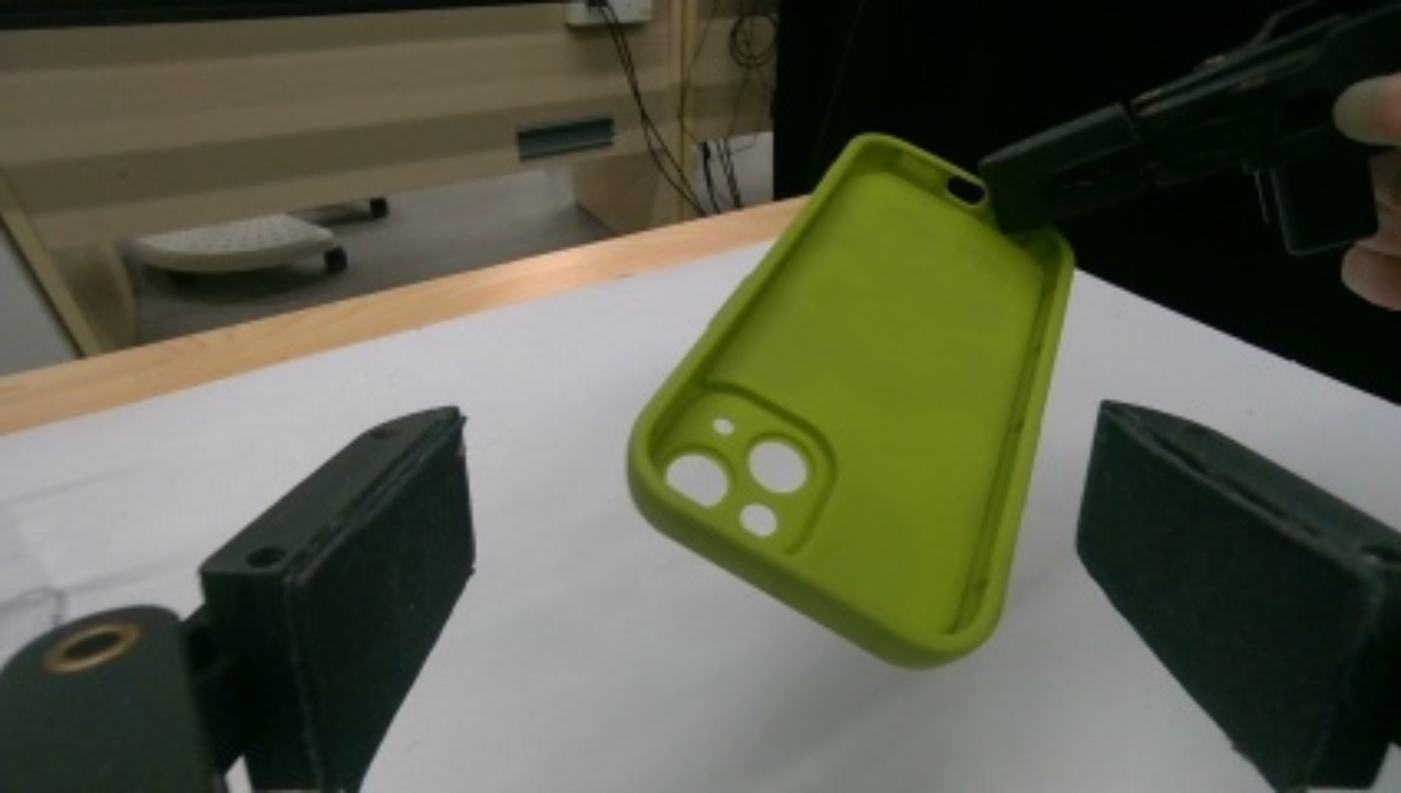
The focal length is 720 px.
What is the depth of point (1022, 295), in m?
0.207
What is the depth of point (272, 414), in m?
0.332
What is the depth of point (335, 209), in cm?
197.5
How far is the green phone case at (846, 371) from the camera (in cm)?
15.8
